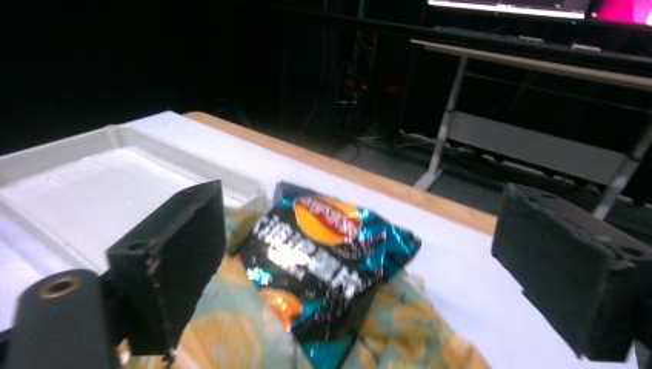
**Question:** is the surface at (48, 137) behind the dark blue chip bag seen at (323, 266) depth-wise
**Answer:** Yes.

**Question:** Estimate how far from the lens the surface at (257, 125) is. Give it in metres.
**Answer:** 1.754 m.

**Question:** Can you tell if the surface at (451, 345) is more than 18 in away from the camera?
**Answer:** No.

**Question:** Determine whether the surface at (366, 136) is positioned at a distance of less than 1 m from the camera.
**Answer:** No.

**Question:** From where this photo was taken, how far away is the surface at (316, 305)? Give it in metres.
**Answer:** 0.247 m.

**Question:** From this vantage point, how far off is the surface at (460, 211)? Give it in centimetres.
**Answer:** 52.1 cm.

